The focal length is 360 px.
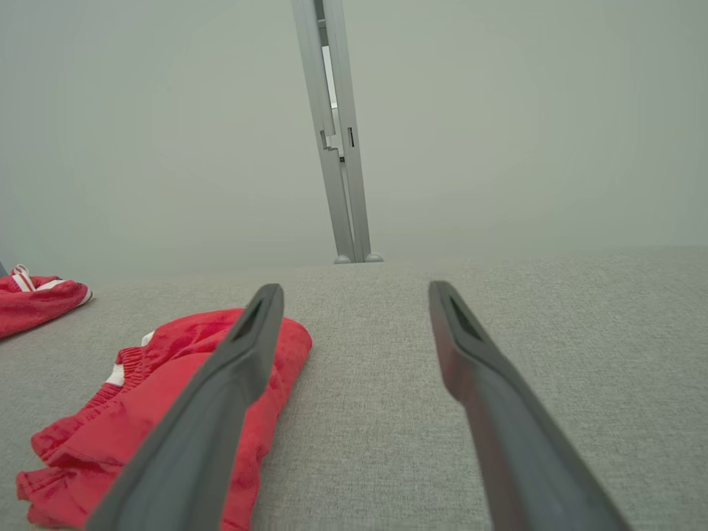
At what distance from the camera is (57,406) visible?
11.48 inches

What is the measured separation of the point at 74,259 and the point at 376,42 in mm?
902

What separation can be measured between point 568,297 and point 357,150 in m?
0.467

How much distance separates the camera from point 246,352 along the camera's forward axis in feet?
0.267

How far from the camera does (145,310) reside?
42.2cm

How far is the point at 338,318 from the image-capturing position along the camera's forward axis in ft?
1.158

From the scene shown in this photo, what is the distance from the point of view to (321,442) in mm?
234

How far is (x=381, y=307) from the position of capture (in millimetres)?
359

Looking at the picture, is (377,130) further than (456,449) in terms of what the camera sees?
Yes

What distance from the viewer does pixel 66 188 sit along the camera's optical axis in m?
0.816

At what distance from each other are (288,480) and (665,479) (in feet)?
0.676

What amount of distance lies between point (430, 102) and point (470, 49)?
10.0 centimetres

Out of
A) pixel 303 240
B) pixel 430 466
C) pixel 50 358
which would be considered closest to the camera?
pixel 430 466

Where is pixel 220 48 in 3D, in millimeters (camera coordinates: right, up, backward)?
(-238, 389, -636)

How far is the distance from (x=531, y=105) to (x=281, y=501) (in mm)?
666

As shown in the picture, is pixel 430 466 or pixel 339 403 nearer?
pixel 430 466

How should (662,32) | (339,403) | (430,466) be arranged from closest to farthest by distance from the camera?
(430,466), (339,403), (662,32)

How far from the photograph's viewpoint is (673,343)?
0.274 m

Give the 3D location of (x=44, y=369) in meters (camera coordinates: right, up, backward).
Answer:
(-0.304, -0.103, -0.340)

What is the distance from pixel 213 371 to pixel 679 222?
863 mm

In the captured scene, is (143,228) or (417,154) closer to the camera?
(417,154)

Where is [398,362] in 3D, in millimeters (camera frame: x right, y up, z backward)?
(35, -76, -287)

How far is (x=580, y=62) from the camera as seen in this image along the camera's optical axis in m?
0.575
